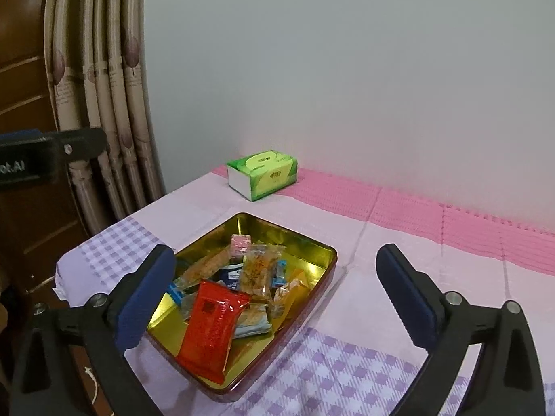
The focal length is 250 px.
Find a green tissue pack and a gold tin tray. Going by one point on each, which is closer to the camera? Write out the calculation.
Green tissue pack: pixel (258, 175), depth ≈ 50.5 cm
Gold tin tray: pixel (242, 357), depth ≈ 22.1 cm
Compare the depths: 22.1 < 50.5
Answer: gold tin tray
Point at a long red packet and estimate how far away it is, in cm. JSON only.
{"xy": [204, 350], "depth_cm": 20.5}
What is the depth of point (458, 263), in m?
0.319
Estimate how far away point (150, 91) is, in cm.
92.1
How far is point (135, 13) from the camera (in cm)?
75.0
